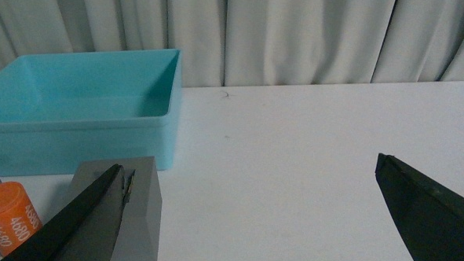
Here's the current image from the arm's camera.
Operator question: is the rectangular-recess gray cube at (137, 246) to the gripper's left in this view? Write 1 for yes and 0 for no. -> 1
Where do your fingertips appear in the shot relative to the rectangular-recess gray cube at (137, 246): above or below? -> above
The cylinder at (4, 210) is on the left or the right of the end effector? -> left
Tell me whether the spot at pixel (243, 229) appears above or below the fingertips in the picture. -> below
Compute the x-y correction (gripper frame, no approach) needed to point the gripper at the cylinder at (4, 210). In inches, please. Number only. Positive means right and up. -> (-8.7, -7.4)
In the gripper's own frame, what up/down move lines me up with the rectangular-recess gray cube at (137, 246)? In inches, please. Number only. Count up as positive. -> -9.0
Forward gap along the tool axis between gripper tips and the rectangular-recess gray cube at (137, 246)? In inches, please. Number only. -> 5.0
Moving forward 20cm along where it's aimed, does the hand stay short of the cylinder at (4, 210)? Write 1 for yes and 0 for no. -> 0
